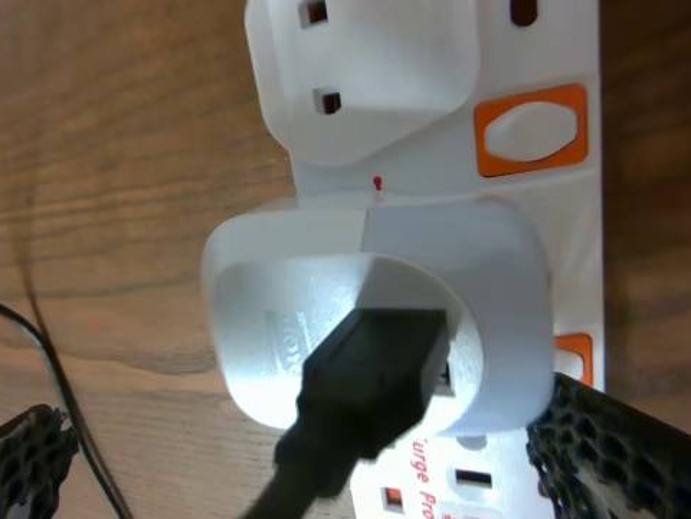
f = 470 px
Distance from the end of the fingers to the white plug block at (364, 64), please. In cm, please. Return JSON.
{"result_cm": 7.7}
